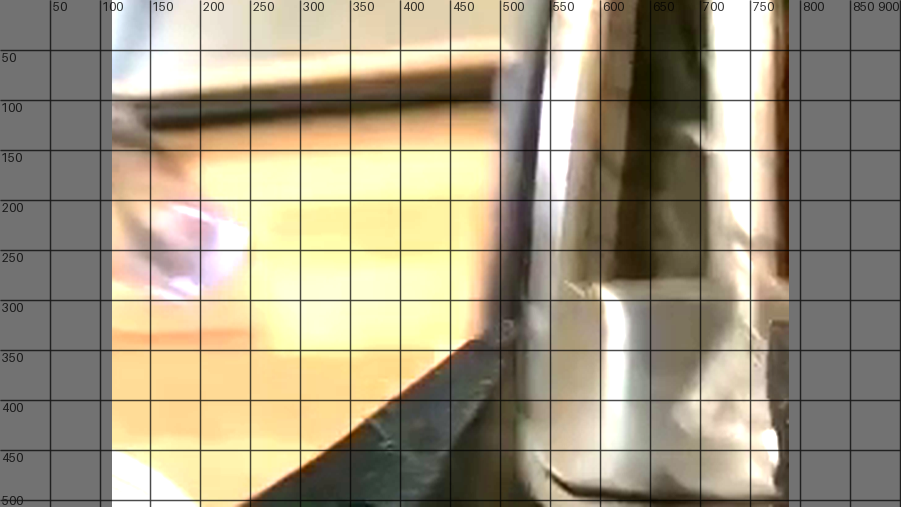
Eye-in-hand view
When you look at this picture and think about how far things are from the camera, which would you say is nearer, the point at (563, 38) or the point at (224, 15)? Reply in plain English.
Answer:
The point at (563, 38) is the nearer one.
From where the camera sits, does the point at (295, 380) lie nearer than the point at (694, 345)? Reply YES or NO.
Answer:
NO
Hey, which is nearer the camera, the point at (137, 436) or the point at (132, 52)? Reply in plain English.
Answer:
The point at (137, 436) is closer.
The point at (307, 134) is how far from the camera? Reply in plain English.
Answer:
46.8cm or so.
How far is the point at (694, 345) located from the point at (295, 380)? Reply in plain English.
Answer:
Straight line: 27.2cm.
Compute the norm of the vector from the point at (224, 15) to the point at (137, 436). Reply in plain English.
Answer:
About 155.9cm apart.
